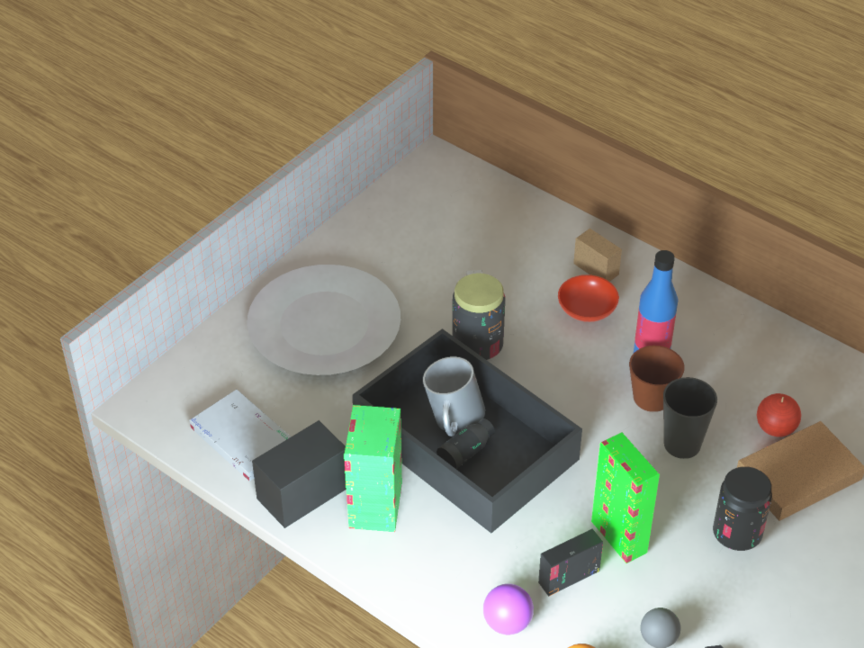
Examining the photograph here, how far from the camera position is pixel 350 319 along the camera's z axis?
9.163ft

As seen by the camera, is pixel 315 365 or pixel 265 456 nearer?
pixel 265 456

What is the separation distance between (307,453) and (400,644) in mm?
946

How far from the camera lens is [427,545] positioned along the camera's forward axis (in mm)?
2474

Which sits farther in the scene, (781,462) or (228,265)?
(228,265)

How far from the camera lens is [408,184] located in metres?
3.035

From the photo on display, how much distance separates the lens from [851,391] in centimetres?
268.5

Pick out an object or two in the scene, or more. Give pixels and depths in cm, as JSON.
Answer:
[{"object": "bottle", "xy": [658, 305], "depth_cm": 261.1}]

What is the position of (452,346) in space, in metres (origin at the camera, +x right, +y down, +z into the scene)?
(0.033, 0.037, 2.672)

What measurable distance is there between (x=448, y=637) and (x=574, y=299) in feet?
2.318

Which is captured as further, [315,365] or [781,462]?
[315,365]

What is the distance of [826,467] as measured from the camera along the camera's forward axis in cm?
253.6

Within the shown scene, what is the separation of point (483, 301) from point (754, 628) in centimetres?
66.4

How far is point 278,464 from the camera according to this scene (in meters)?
2.460

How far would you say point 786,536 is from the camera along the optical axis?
2485mm

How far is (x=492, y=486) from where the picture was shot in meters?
2.547

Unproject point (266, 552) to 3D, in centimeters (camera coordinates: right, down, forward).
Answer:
(-33.6, 46.4, 337.2)

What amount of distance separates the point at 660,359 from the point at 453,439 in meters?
0.369
